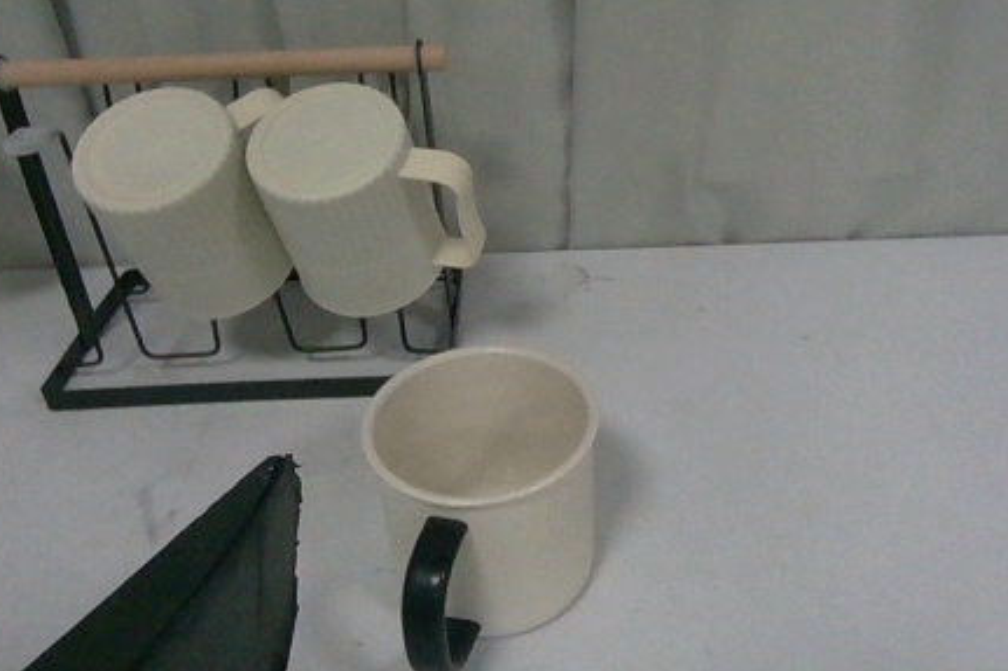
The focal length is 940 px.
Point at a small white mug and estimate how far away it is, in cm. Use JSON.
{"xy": [160, 160], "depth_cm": 42.1}
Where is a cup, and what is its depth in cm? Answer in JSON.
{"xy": [478, 438], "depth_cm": 43.2}
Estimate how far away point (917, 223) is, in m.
0.63
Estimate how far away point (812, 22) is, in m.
0.53
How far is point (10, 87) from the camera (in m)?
0.46
